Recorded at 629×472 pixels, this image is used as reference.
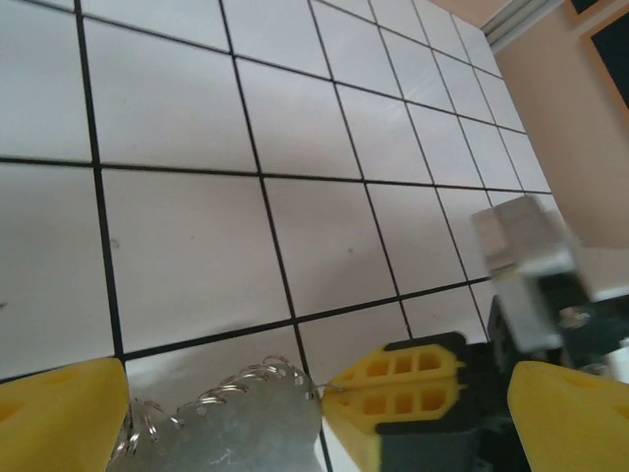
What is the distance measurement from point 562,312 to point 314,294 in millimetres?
163

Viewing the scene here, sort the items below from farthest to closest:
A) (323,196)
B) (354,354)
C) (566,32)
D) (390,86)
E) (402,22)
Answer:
(566,32) > (402,22) > (390,86) > (323,196) > (354,354)

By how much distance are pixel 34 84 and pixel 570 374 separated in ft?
0.837

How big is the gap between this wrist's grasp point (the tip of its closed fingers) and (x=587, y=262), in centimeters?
8.2

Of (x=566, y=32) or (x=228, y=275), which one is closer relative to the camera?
(x=228, y=275)

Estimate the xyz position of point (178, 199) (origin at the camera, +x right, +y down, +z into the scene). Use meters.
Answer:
(-0.077, -0.023, 0.224)

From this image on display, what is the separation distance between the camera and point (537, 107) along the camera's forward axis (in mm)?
650

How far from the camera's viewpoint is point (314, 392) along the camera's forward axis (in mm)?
219

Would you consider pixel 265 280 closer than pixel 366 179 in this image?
Yes

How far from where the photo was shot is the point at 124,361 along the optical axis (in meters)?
0.180

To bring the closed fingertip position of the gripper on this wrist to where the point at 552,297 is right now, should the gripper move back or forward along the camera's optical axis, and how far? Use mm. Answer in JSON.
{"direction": "forward", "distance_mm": 17}

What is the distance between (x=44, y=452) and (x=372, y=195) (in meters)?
0.286

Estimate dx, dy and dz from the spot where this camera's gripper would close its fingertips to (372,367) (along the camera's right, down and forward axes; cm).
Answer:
(2.7, 2.7, 8.9)

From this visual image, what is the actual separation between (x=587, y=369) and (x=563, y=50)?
689 millimetres

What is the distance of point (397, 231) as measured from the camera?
1.077ft

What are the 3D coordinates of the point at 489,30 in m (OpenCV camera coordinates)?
(0.314, -0.367, 0.682)

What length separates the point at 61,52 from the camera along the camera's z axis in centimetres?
21.3

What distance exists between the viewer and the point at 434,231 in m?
0.360

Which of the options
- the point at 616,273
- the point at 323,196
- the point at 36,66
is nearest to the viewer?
the point at 616,273

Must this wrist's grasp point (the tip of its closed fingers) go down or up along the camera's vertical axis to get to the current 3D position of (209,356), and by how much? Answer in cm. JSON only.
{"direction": "down", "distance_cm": 2.8}

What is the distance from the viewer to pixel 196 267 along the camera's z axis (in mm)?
215

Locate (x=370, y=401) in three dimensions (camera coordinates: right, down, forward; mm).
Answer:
(25, 71, 168)

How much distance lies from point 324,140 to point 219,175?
0.106 m

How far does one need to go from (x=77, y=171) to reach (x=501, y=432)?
0.730ft

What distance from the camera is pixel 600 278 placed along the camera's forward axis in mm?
105

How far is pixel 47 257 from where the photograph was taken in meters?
0.176
